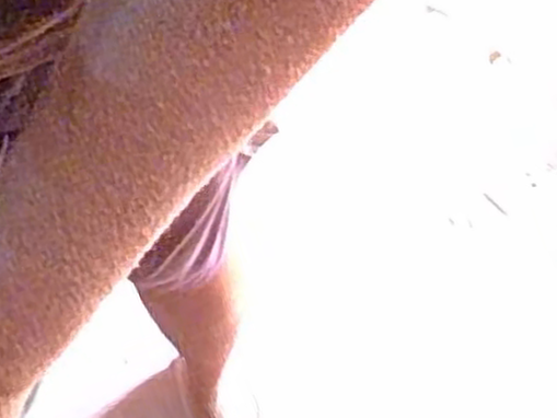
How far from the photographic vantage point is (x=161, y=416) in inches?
43.60

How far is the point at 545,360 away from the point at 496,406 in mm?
94

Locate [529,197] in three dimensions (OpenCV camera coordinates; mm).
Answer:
(378, -18, 1255)

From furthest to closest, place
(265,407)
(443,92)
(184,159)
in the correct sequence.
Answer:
(443,92) > (265,407) > (184,159)

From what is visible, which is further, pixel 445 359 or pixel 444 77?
pixel 444 77

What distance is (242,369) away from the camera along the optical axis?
1088 millimetres

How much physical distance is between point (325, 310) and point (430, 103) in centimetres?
39.2

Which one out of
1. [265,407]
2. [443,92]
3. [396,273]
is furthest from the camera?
[443,92]

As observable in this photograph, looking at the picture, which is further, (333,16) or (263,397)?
(263,397)

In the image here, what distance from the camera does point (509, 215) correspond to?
124.5cm

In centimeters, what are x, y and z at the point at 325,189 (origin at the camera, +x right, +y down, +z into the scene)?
(7.1, -2.9, 126.2)

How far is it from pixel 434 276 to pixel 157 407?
42.5cm

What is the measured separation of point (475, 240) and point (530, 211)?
9.6 cm

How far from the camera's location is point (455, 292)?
1.179 meters

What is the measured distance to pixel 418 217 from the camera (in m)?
1.244

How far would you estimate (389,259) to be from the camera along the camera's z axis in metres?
1.207

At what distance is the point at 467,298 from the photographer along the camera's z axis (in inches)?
46.25

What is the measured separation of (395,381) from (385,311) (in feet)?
0.333

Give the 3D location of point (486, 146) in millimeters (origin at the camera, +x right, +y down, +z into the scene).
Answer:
(323, -98, 1291)

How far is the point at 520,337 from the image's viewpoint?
1136 millimetres

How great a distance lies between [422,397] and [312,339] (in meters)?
0.162

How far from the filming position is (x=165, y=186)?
0.248 m

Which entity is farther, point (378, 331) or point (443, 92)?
point (443, 92)
